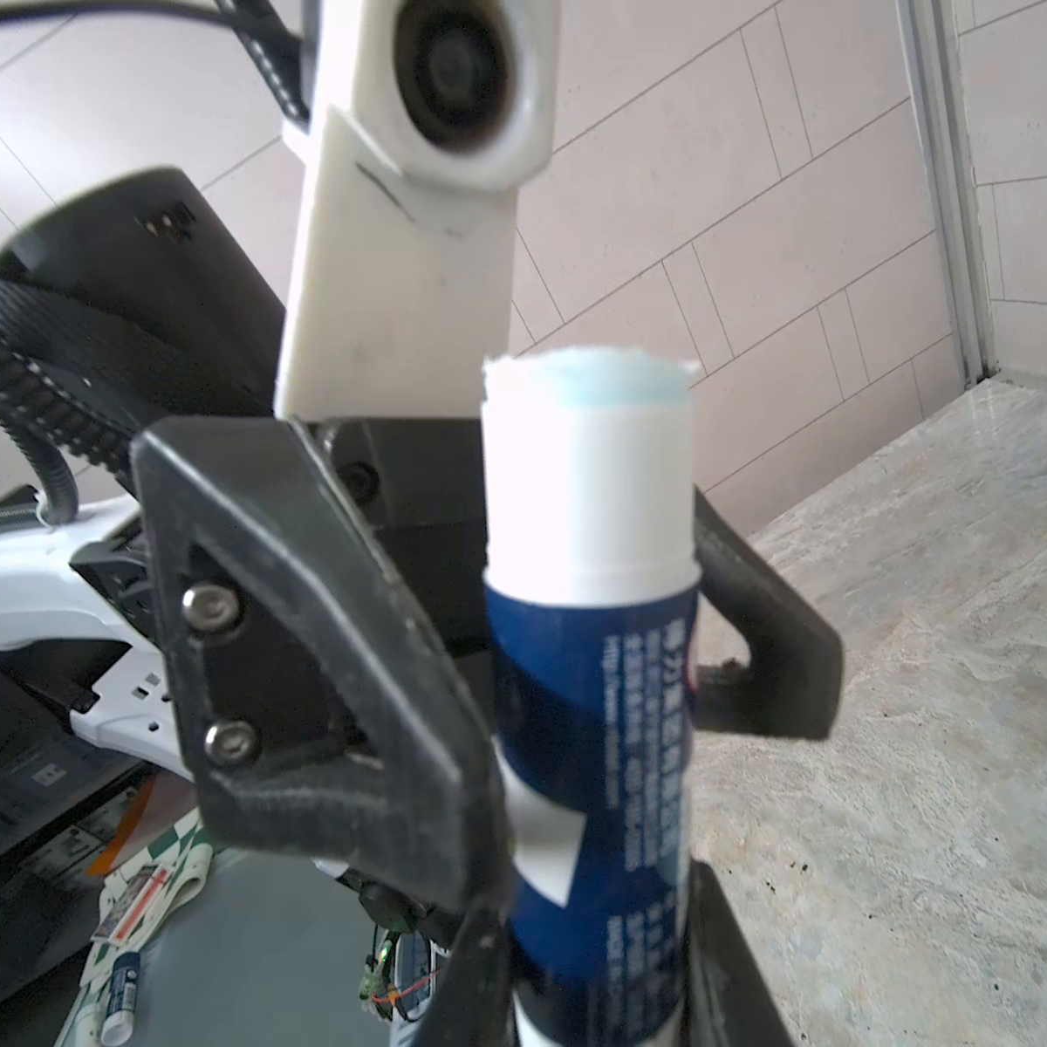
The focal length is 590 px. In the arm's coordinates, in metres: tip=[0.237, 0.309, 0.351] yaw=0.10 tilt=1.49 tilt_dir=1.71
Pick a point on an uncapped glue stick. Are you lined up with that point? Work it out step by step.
Uncapped glue stick: at (591, 690)
Spot straight below the gripper: (599, 902)
Gap right in the picture ≈ 0.021 m
Gap up in the picture ≈ -0.009 m (as if seen from straight overhead; perspective puts the point's pixel above the landing spot)
Picture right, in the arm's axes = (cos(yaw), sin(yaw)) = (cos(0.10), sin(0.10)) = (0.995, 0.100)
Picture up, in the arm's axes = (-sin(yaw), cos(yaw)) = (-0.100, 0.995)
Move = gap right × picture right + gap up × picture up = 0.021 × (0.995, 0.100) + (-0.009) × (-0.100, 0.995) = (0.022, -0.007) m
Goal = tip + move = (0.237, 0.309) + (0.022, -0.007) = (0.259, 0.302) m
Length of the move = √(0.022² + (-0.007)²) = 0.023 m
Lined up (within 0.02 m)? 0.023 ≥ 0.02, so no
